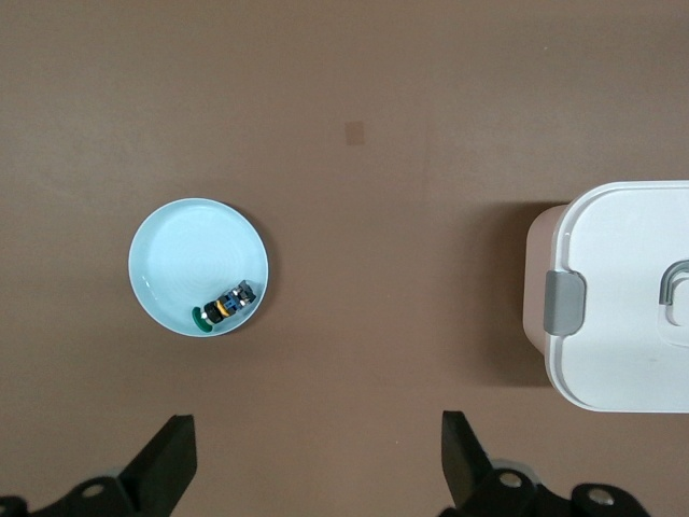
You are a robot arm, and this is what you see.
How far apart are the blue plate seen at (177,252) and the green switch seen at (222,309) in real space, point to point? (in centimeters)
Answer: 10.5
How far off is point (37,18) from whoever took this picture? (in centimeters)
Answer: 53.2
Let me know the depth of the green switch seen at (222,309). (in centimeters)
Answer: 53.5
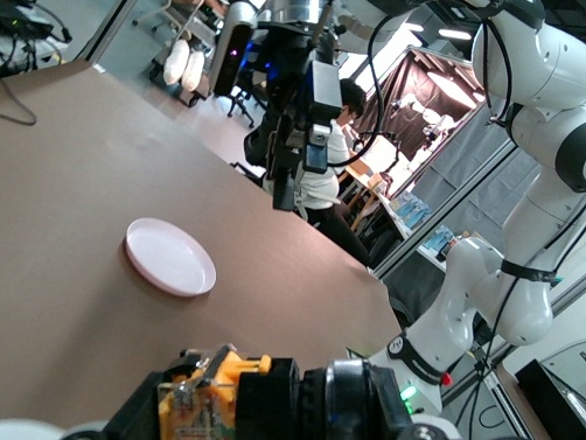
How far apart are point (8,176) and the plate seen at (169,258) in real space, point to point? (in centimeters)
Answer: 29.2
How far off is the orange switch seen at (203,416) from whoever took this picture? (in centimeters)
Answer: 13.7
Let me know the depth of the plate seen at (169,258). (in centimeters)
Answer: 84.4
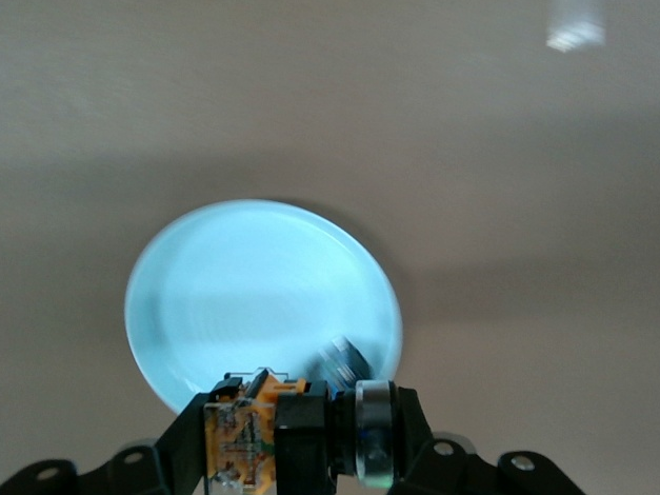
How far apart are the light blue plate seen at (255,291) and point (184,73) in real space, point to point? (in centimeters)
Answer: 14.6
How far off is the light blue plate seen at (255,291) from whoever took this picture? (in centimeters)
Answer: 28.7
Let me know the depth of the orange switch seen at (244,438). (in centimeters)
Answer: 13.5
